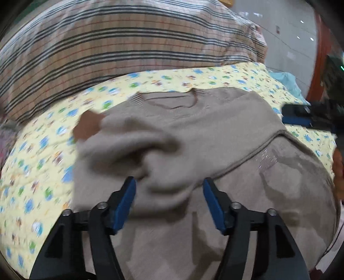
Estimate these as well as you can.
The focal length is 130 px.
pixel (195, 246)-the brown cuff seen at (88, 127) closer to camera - Pixel (195, 246).
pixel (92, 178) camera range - 15.1cm.
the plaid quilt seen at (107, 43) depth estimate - 26.9cm.
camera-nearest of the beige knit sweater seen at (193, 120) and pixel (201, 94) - The beige knit sweater seen at (193, 120).
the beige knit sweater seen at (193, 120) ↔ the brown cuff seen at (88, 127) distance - 20.8cm.
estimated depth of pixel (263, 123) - 24.2cm.
